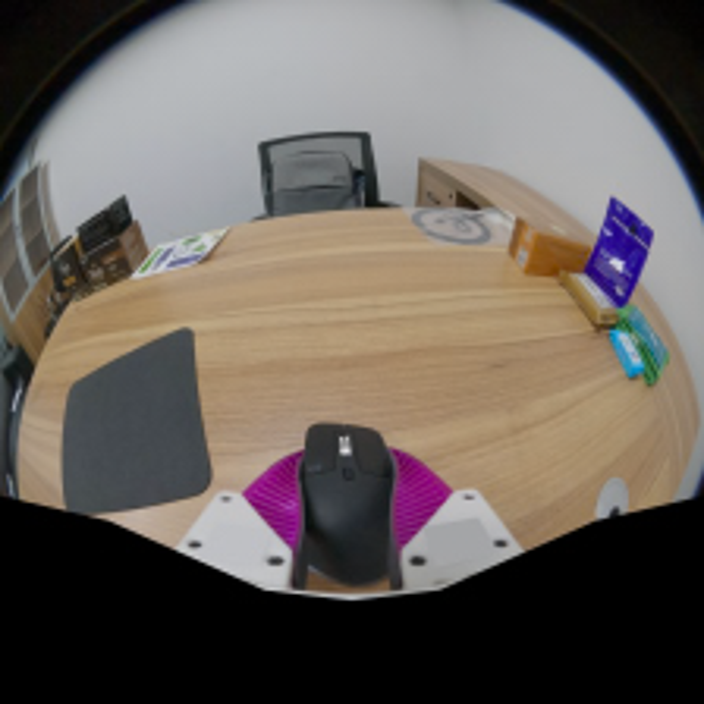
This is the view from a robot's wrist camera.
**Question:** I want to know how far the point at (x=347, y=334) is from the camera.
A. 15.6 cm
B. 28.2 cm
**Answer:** B. 28.2 cm

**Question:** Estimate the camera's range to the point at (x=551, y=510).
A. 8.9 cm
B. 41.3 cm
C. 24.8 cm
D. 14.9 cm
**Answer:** D. 14.9 cm

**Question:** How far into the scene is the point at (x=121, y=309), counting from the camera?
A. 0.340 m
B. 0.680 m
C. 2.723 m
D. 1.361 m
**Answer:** A. 0.340 m

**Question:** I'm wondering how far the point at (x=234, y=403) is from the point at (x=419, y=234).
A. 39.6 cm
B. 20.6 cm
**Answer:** A. 39.6 cm

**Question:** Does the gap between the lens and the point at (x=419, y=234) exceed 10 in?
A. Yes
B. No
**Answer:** A. Yes

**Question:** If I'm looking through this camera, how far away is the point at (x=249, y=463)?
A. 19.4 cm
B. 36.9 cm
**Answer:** A. 19.4 cm

